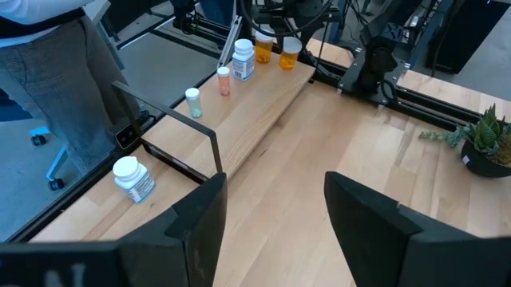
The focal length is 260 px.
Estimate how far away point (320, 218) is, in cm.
45.0
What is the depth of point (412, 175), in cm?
50.9
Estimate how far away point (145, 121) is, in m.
0.558
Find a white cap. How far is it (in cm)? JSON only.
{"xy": [192, 92], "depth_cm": 49.8}
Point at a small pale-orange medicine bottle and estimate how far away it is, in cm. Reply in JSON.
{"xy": [222, 72], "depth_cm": 54.9}
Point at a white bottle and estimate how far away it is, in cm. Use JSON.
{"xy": [133, 179], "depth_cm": 42.2}
